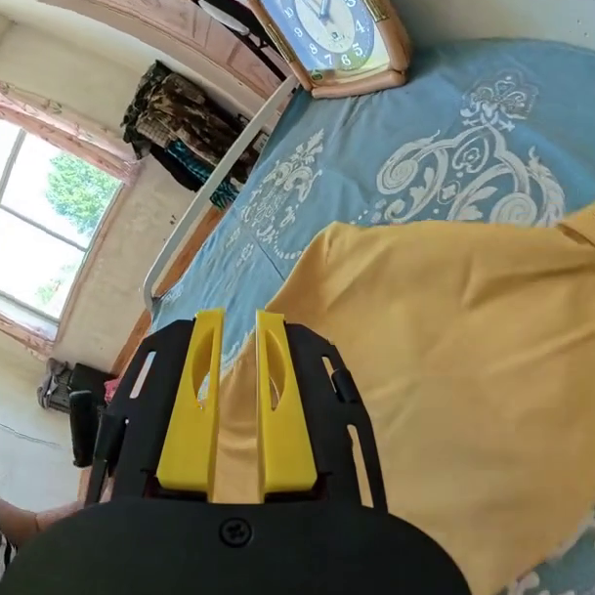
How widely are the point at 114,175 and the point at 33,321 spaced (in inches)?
109.15

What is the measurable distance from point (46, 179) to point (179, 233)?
331.0cm

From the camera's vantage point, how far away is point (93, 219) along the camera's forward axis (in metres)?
2.789

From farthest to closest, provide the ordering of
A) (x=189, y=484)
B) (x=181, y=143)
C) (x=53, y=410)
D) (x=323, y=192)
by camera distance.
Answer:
(x=53, y=410)
(x=181, y=143)
(x=323, y=192)
(x=189, y=484)

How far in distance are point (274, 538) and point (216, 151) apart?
93.24 inches

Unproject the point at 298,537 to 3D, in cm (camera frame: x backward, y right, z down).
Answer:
(-4.1, 0.3, 4.6)

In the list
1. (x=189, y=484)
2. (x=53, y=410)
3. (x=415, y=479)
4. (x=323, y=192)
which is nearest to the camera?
(x=189, y=484)

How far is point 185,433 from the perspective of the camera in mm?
62

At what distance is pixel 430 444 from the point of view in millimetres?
189

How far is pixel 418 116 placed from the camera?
1.307 feet

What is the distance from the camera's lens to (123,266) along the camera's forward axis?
311.8cm

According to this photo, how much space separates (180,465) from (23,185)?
433.4 centimetres

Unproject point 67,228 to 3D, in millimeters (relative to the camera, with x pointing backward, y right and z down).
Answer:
(-2714, -2972, -1019)

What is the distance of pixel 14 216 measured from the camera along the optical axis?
7.604 ft

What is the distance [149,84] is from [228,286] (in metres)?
2.303

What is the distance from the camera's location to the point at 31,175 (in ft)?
7.144

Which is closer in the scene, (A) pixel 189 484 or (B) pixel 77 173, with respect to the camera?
(A) pixel 189 484

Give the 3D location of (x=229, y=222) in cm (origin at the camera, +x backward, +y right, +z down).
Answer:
(-83.3, -21.0, -24.2)

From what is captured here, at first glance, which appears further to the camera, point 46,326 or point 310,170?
point 46,326

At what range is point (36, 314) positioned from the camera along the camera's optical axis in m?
2.994

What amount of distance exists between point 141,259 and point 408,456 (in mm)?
3694

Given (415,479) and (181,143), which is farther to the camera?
(181,143)

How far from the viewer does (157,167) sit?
2667 mm
